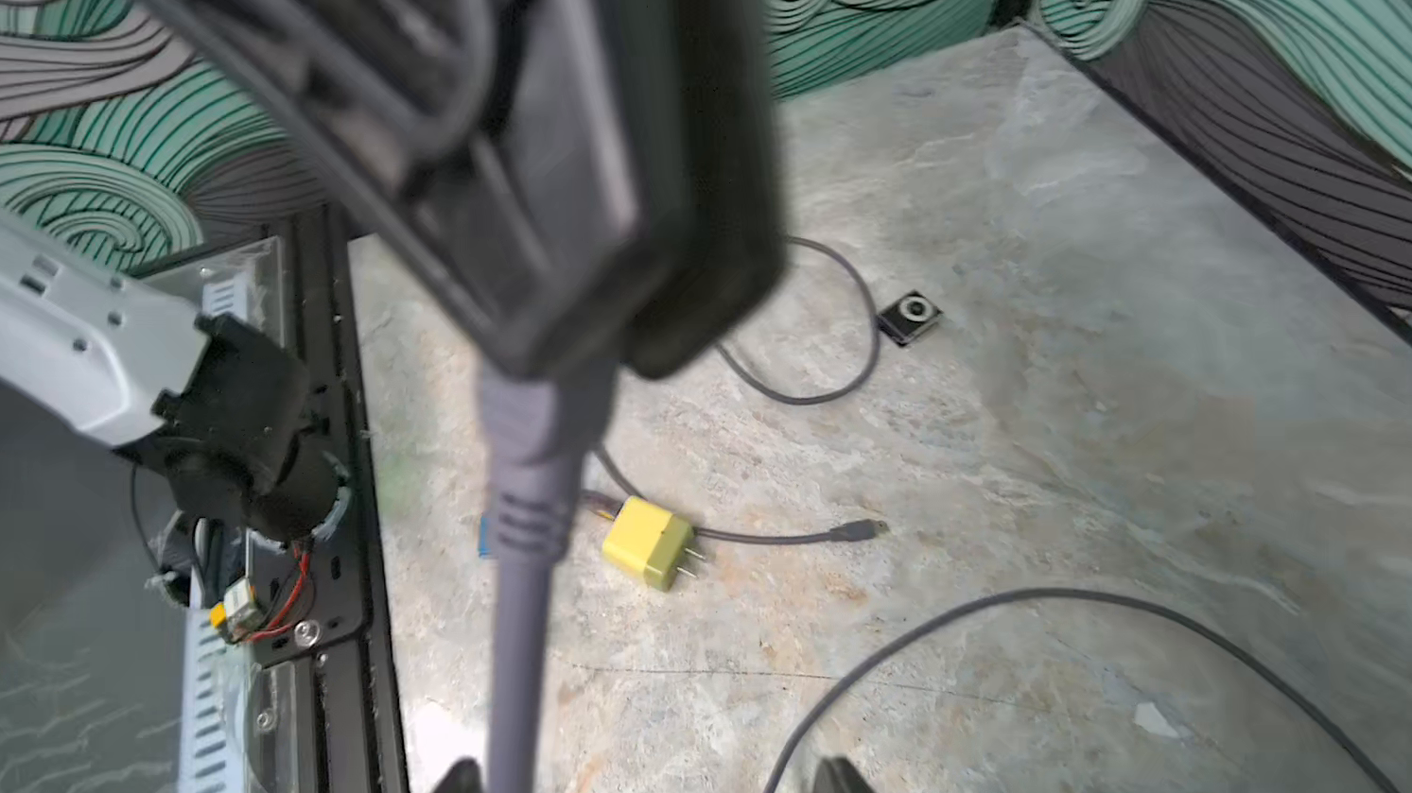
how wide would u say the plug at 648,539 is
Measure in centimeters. ~4.8 cm
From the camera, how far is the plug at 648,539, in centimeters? ~39.9 cm
